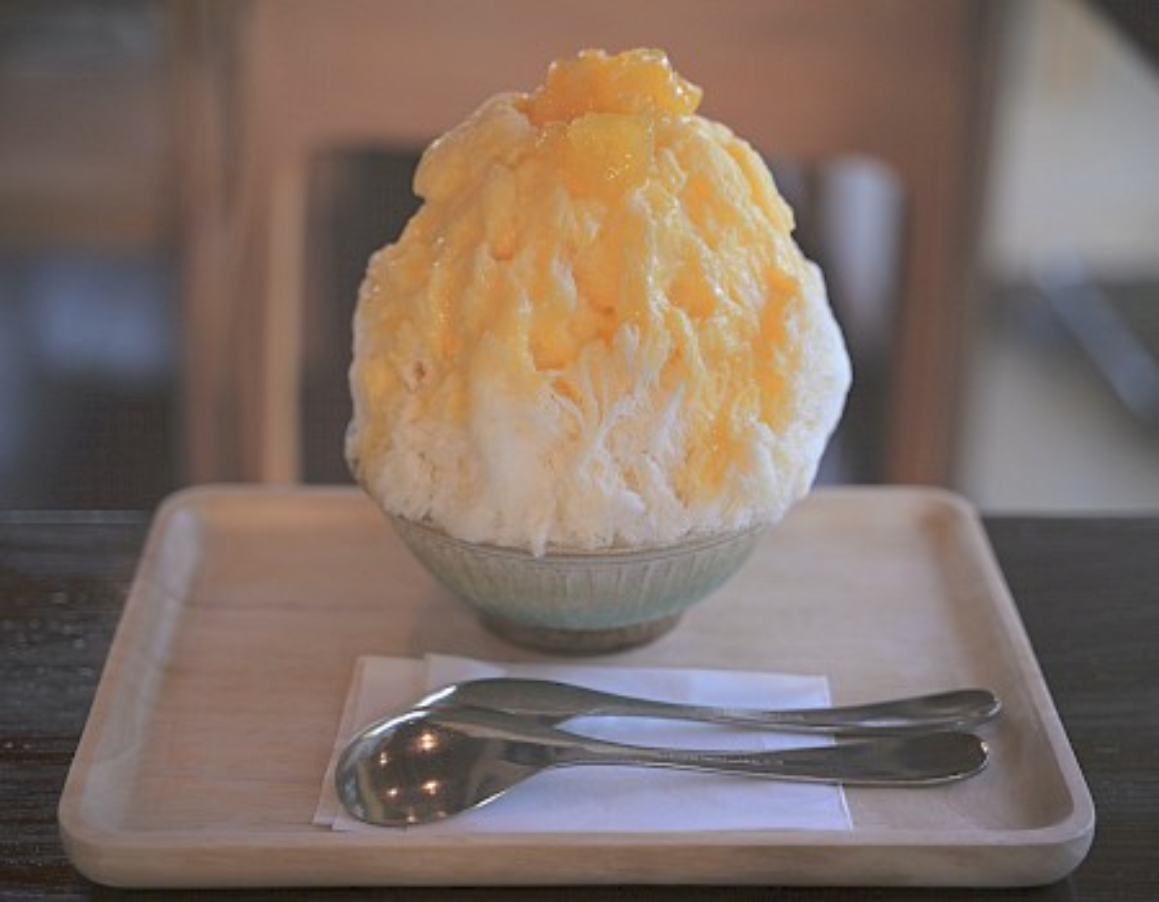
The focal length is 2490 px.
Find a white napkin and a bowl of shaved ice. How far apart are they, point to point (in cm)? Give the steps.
White napkin: pixel (614, 784), depth ≈ 70.8 cm
Bowl of shaved ice: pixel (593, 359), depth ≈ 71.6 cm
Difference across the image ≈ 12.1 cm
Depth difference = 71.6 - 70.8 = 0.8 cm
Distance = √(difference across the image² + depth difference²) = √(12.1² + 0.8²) = 12.1 cm
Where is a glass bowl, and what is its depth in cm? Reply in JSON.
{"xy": [580, 586], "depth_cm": 74.0}
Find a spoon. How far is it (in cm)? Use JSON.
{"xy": [521, 751], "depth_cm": 71.2}
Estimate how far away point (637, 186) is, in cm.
72.7
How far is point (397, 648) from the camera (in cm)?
78.6
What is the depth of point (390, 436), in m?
0.738
